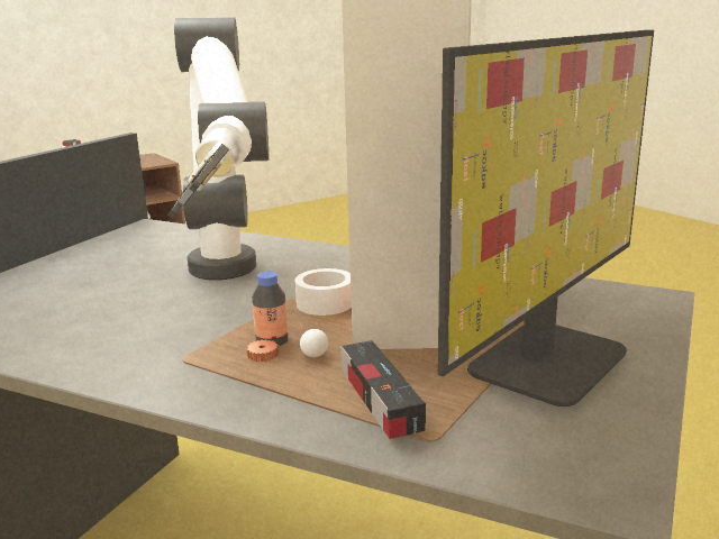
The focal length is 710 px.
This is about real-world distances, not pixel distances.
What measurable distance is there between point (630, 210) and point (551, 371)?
13.96 inches

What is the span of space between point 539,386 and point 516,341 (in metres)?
0.139

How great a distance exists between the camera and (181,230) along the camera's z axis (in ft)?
5.694

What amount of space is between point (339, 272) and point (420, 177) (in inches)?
13.26

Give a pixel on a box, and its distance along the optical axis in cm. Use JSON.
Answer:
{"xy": [383, 390], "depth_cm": 91.3}

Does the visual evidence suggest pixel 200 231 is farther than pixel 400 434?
Yes

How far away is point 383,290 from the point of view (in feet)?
3.532

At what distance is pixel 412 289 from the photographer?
3.527 ft

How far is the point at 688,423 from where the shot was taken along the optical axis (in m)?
2.151

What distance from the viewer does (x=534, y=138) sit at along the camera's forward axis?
2.819 ft

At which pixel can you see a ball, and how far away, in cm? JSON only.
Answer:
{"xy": [314, 343], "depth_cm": 106.8}

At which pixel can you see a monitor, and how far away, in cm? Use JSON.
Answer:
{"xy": [535, 201], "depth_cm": 89.8}

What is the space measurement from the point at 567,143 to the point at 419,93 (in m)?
0.211

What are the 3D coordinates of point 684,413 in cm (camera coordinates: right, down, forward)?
(102.6, 45.6, 220.5)

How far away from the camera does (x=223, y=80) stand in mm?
1307

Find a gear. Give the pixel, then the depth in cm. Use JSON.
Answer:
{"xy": [262, 350], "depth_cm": 108.7}

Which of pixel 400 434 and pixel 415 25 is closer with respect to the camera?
pixel 400 434

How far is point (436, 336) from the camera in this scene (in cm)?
110.2

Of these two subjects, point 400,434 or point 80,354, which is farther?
point 80,354

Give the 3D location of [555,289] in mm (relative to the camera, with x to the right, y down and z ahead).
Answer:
(280, 28, 1006)

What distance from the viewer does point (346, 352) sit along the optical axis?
40.02 inches
